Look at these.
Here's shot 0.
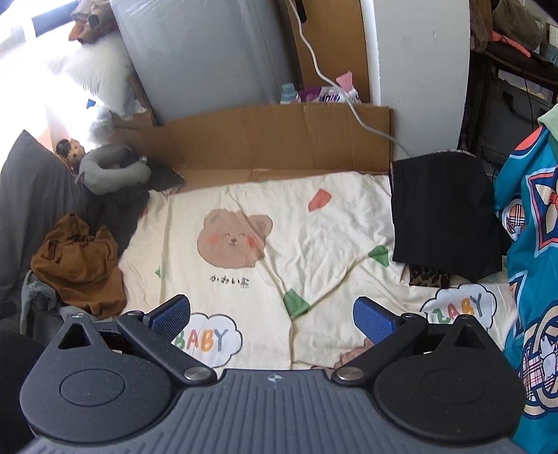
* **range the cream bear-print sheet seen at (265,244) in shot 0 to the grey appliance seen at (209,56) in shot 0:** 569 millimetres.
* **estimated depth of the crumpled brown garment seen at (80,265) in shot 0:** 582 millimetres.
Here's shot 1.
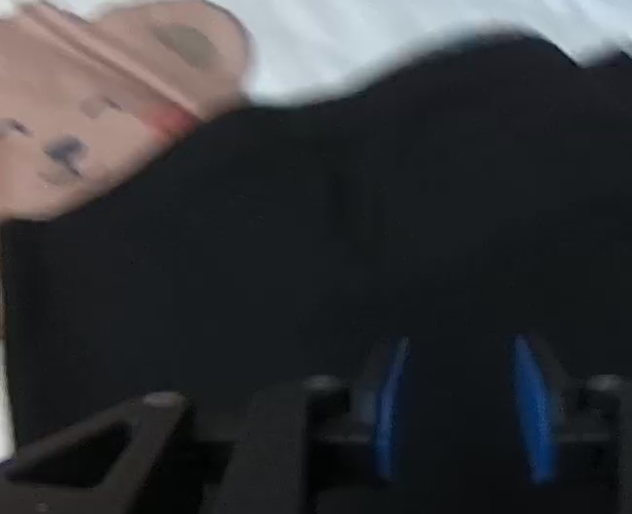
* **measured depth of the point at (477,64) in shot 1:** 261 millimetres.
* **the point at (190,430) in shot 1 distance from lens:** 94 millimetres.
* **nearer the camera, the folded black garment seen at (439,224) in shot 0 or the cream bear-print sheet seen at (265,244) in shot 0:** The folded black garment.
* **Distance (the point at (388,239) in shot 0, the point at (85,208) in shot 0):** 929 millimetres.
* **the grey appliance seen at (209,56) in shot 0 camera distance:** 607 millimetres.
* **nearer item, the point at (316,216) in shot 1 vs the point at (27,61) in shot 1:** The point at (316,216) in shot 1.
